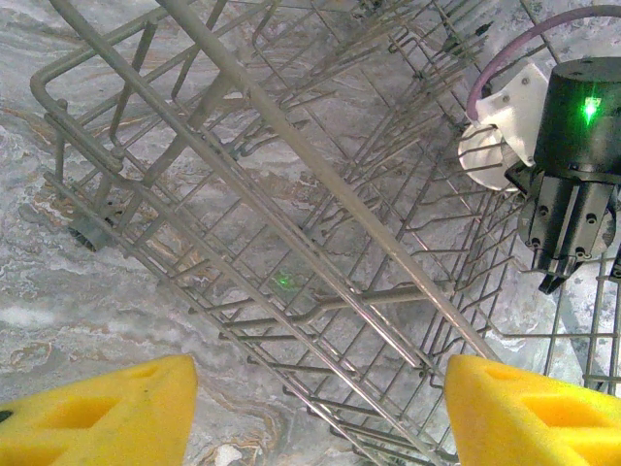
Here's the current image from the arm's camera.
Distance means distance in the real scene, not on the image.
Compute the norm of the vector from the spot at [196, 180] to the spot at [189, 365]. 27.2 centimeters
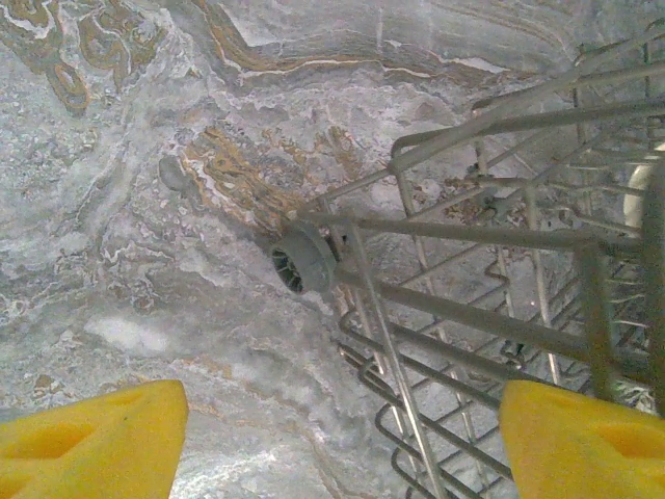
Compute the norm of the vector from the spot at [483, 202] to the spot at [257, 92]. 17.6 centimeters
